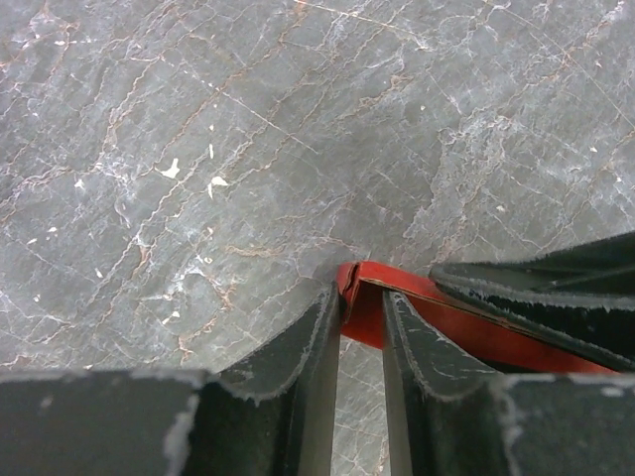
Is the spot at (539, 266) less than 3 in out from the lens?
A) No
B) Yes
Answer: A)
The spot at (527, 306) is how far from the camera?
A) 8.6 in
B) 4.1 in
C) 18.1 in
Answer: B)
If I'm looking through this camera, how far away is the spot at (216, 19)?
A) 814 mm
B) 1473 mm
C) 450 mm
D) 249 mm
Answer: D)
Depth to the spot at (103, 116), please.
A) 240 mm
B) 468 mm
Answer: A)
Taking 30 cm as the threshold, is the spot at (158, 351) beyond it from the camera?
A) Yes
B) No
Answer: B)
